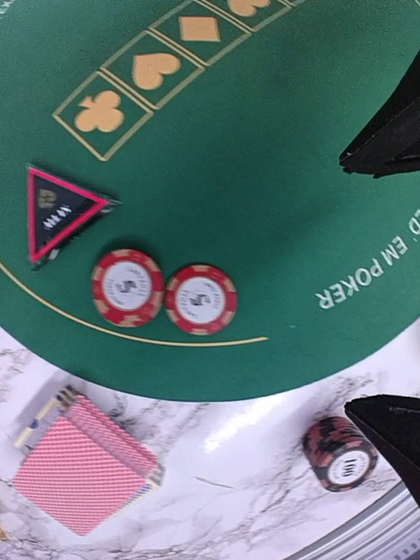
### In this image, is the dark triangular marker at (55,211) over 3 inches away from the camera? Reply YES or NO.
YES

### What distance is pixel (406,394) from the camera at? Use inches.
roughly 7 inches

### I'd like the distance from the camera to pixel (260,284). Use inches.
roughly 7 inches

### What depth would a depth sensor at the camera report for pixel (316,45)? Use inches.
roughly 7 inches

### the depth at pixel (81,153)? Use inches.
roughly 7 inches

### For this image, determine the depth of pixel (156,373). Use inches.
roughly 7 inches

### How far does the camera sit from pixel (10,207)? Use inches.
roughly 7 inches

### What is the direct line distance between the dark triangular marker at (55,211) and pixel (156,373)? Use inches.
roughly 5 inches

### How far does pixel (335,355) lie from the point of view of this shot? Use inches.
roughly 7 inches

